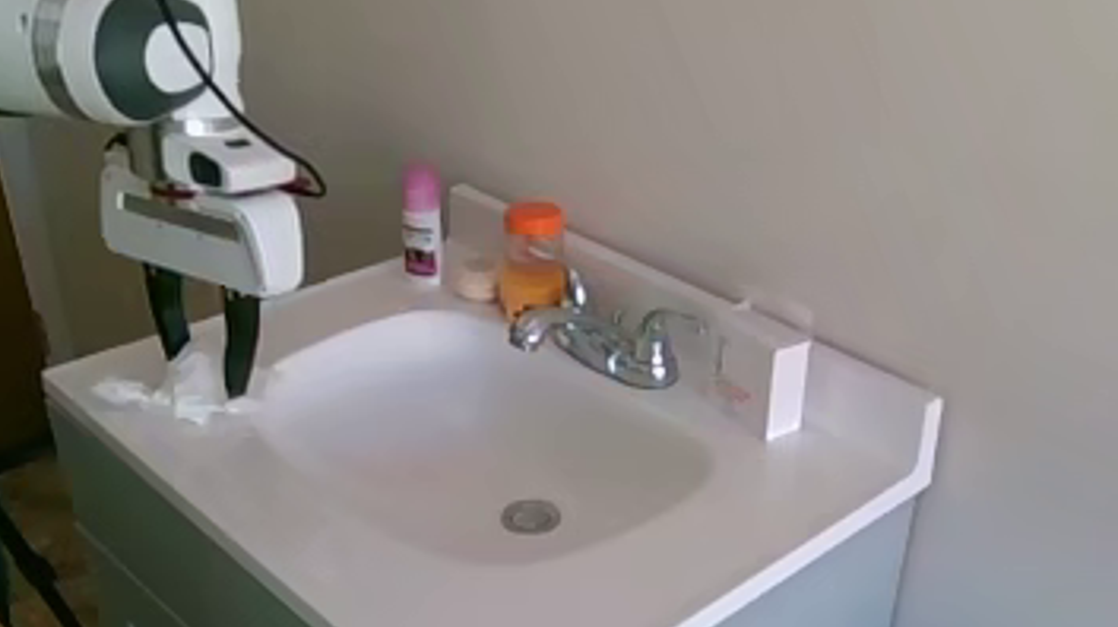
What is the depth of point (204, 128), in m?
0.915
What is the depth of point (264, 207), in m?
0.920
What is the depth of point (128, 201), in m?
0.995
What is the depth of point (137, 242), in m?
1.001
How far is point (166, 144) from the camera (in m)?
0.908
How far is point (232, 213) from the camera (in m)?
0.914
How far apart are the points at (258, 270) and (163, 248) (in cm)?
11.4
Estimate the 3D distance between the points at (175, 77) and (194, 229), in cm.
14.1
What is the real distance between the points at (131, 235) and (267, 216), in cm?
15.7
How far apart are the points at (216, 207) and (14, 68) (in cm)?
15.9
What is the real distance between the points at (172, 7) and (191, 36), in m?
0.022
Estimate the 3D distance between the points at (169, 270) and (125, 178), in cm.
7.8
